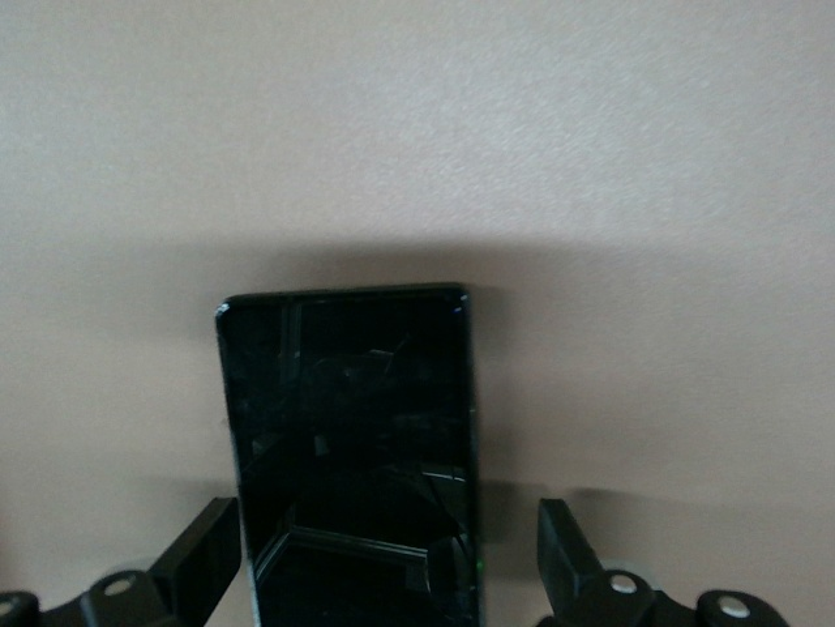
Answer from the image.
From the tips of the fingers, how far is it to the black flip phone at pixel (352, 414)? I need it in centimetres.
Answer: 5.1 cm.
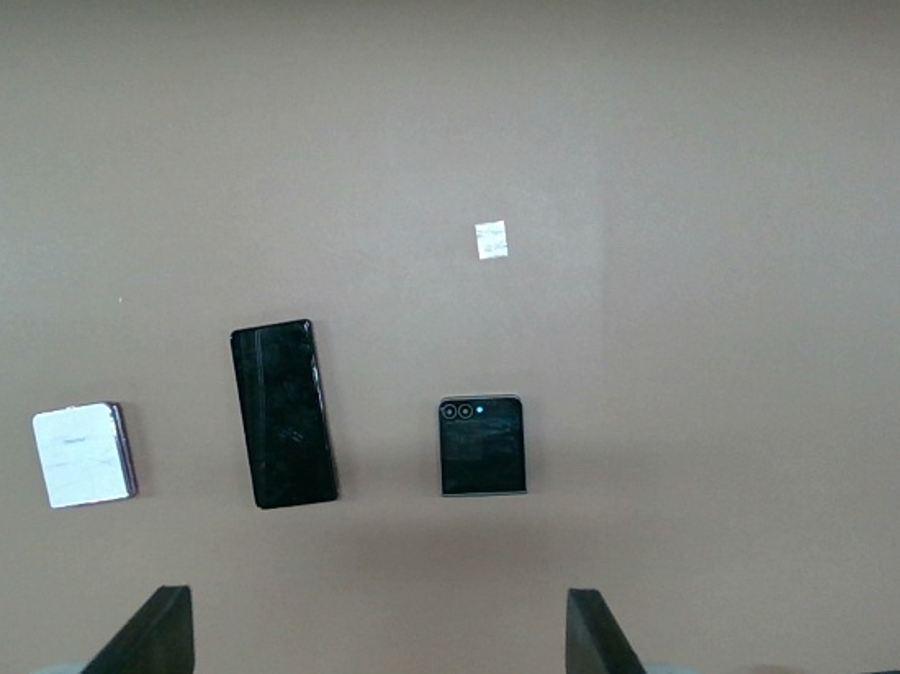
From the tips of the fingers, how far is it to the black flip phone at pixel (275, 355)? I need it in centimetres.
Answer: 39.9 cm.
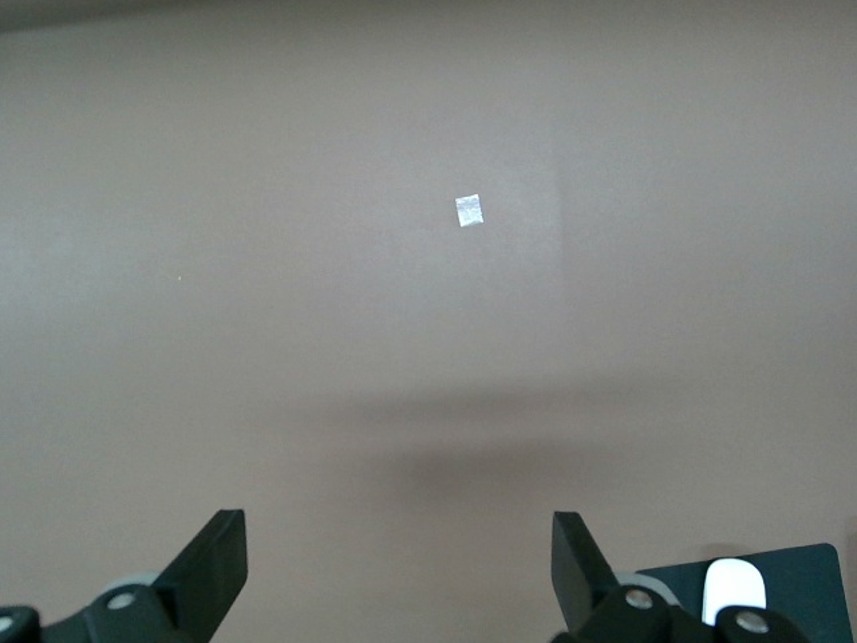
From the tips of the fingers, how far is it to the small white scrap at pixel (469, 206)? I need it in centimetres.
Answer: 41.7 cm.
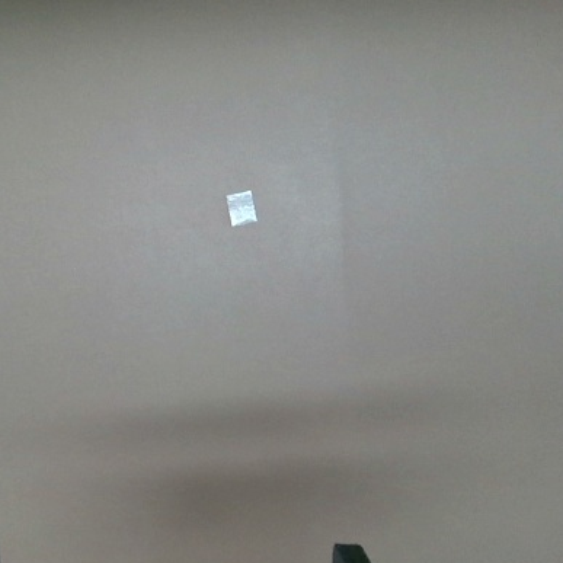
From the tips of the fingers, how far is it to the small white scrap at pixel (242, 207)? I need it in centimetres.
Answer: 41.7 cm.
